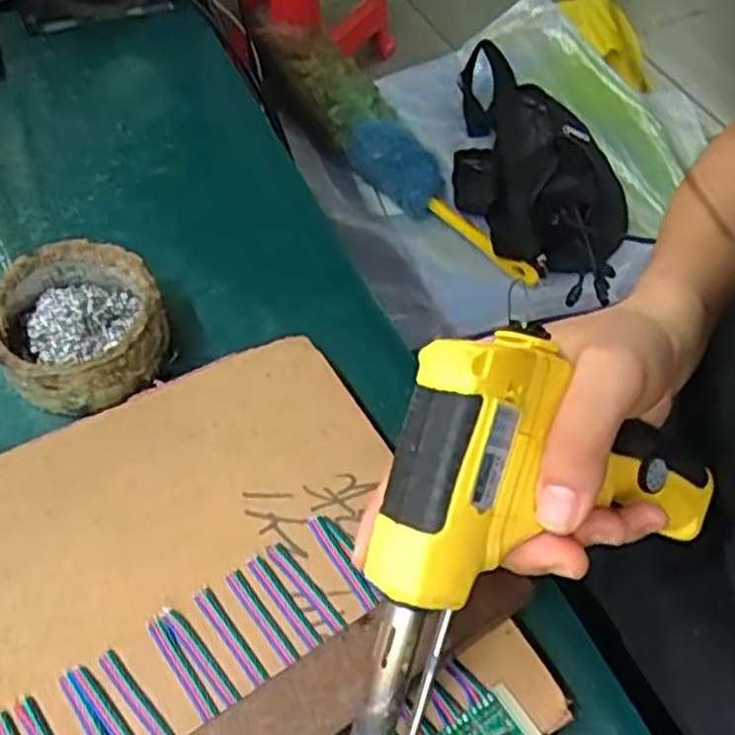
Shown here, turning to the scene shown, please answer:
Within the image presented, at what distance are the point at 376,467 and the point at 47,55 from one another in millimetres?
430

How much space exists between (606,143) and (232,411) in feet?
2.735

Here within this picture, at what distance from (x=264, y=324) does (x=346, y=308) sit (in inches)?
1.76

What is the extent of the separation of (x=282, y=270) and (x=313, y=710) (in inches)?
9.81

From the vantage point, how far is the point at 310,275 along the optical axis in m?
0.440

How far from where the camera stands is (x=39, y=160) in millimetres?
510

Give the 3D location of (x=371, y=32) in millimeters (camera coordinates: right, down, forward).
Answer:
(11, -805, 1865)

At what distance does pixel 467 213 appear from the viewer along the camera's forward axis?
38.22 inches

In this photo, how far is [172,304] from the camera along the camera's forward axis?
42.9cm

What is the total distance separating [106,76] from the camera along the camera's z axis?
57.5cm

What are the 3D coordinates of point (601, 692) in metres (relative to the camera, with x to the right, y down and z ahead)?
(0.093, 0.130, 0.310)

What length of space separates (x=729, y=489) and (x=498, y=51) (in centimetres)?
95.6

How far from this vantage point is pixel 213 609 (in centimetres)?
31.2

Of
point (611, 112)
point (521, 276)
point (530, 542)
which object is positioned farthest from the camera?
point (611, 112)

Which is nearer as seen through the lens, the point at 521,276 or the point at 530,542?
the point at 530,542

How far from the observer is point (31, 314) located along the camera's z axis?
0.406m

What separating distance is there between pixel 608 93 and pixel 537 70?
11.5cm

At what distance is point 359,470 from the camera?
34.7cm

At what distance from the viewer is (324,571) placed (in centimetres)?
32.0

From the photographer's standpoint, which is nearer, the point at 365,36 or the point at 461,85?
the point at 461,85

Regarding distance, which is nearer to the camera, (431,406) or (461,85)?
(431,406)

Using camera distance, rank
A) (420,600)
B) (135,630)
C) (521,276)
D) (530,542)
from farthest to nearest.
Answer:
1. (521,276)
2. (135,630)
3. (530,542)
4. (420,600)

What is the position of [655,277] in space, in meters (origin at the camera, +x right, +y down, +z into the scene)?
(0.118, -0.037, 0.320)
